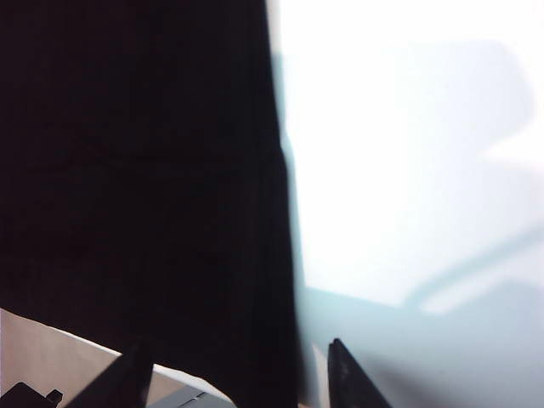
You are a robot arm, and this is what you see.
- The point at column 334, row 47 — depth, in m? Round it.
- 0.12 metres
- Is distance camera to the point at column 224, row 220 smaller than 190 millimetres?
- yes
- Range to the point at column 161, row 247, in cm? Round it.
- 17 centimetres
